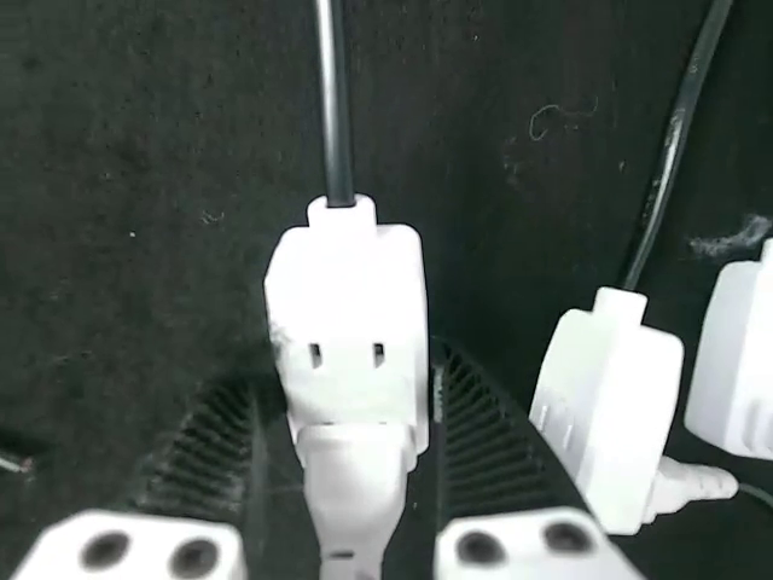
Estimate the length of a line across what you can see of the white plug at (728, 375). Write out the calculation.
Physical size ≈ 4.8 cm
Edges: (728, 265), (728, 451)
Apparent size = 451 − 265 = 186 px
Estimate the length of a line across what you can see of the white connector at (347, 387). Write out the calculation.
Physical size ≈ 2.8 cm
Edges: (286, 394), (427, 380)
Apparent size = √((427 − 286)² + (394 − 380)²) = 142 px
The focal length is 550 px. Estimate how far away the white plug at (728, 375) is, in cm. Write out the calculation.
Depth = focal length × physical size ÷ apparent size = 550 × 4.8 ÷ 186 = 14.2 cm
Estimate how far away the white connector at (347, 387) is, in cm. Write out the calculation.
Depth = focal length × physical size ÷ apparent size = 550 × 2.8 ÷ 142 = 10.8 cm
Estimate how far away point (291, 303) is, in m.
0.104
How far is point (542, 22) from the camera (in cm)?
14.4
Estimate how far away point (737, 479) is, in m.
0.157
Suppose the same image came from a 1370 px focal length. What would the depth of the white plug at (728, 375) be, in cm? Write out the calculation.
Depth = focal length × physical size ÷ apparent size = 1370 × 4.8 ÷ 186 = 35.4 cm
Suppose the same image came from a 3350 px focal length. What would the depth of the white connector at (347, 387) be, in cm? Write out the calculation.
Depth = focal length × physical size ÷ apparent size = 3350 × 2.8 ÷ 142 = 66.1 cm
